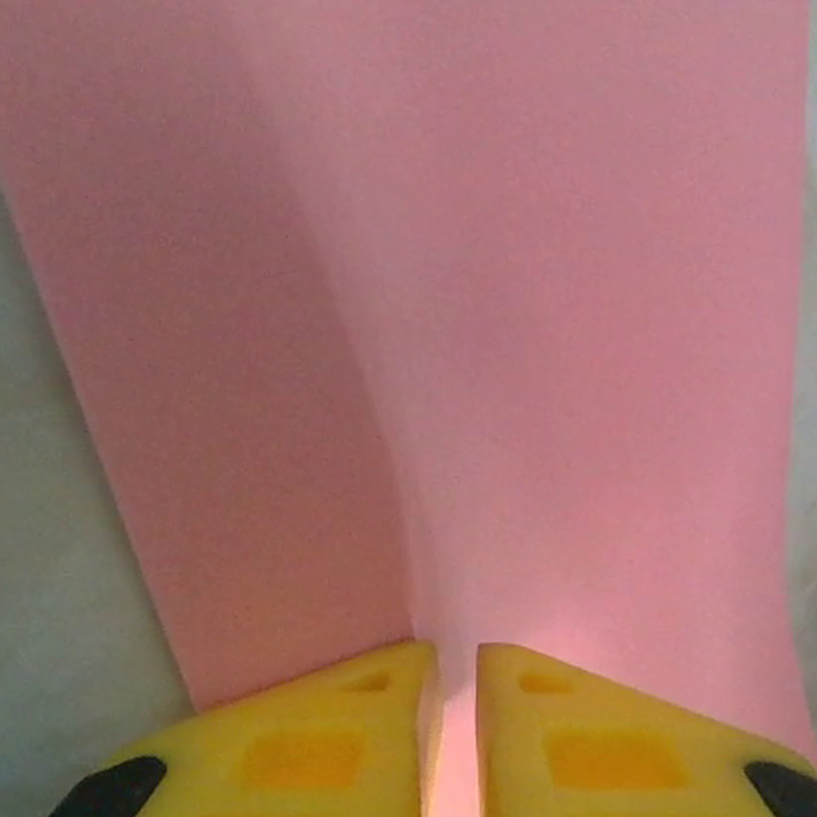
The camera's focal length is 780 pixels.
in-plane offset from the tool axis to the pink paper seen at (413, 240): left by 0 cm, up by 5 cm
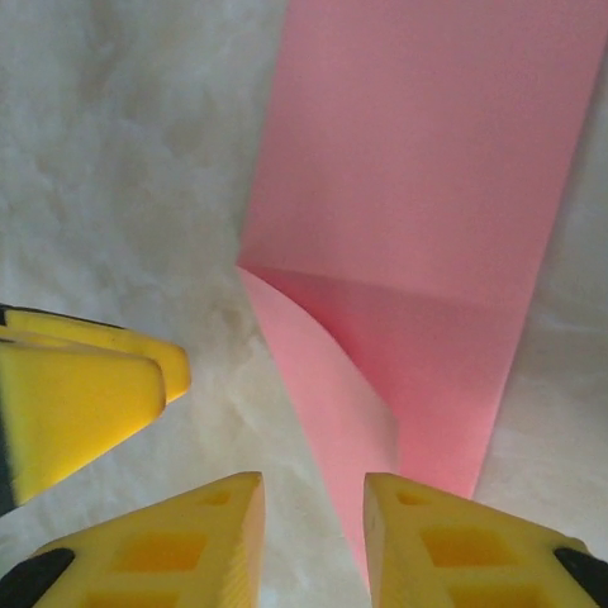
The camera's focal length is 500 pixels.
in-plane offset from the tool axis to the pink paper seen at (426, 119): right by 3 cm, up by 6 cm
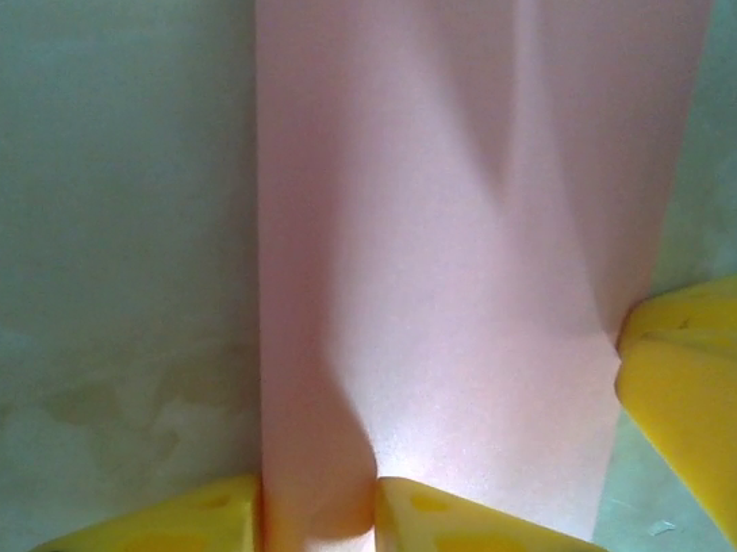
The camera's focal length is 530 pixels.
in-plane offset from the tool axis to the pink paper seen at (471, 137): right by 2 cm, up by 6 cm
